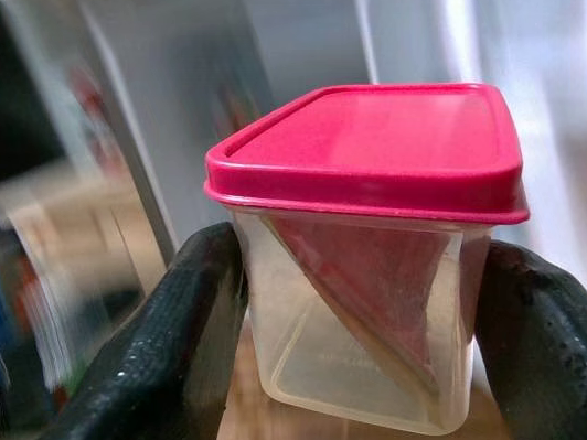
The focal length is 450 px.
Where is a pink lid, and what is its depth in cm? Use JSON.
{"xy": [417, 151], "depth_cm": 8.2}
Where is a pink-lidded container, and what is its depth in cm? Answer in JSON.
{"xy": [365, 194], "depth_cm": 7.4}
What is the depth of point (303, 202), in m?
0.078
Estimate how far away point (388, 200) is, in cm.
7.3
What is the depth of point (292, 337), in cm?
10.6
